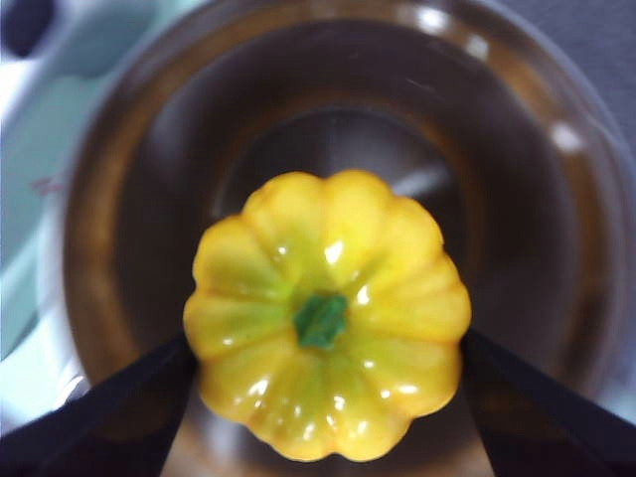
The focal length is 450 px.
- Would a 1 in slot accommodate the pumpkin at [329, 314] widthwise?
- no
